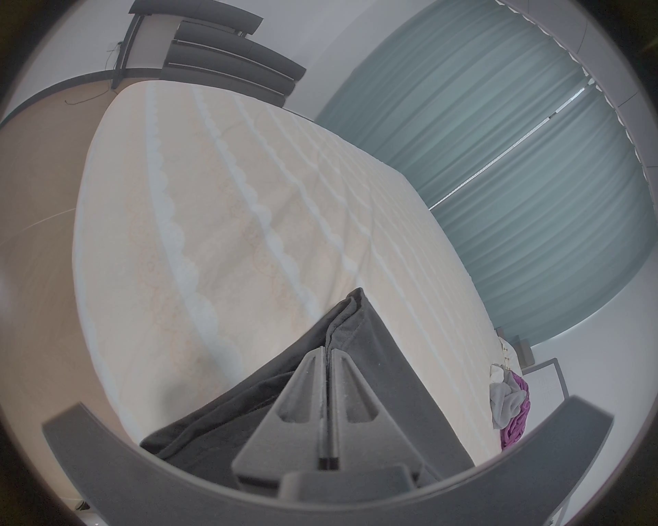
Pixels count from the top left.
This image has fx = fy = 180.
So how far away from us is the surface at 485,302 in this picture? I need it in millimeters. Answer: The depth is 1276 mm.
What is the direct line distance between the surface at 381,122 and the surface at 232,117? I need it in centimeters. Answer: Close to 177.5 cm.
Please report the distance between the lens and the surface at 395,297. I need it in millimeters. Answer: About 234 mm.
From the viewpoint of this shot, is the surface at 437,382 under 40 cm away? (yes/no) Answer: yes
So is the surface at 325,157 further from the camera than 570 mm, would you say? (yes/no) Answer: no
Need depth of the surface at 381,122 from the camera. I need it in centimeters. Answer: It's 139.2 cm away.
